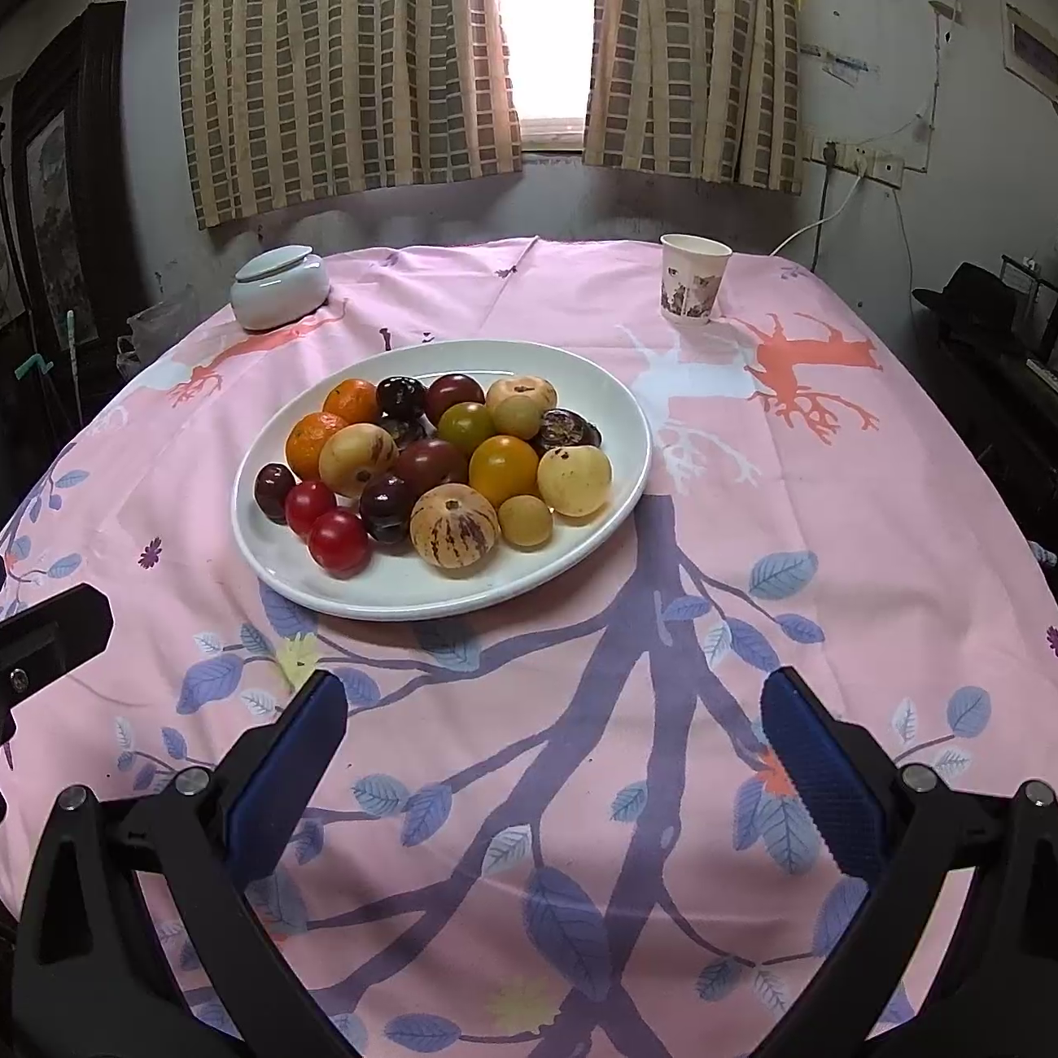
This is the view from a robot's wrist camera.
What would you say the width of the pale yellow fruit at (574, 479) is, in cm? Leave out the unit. 3.7
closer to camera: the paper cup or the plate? plate
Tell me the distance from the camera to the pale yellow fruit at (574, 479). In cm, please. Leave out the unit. 24.9
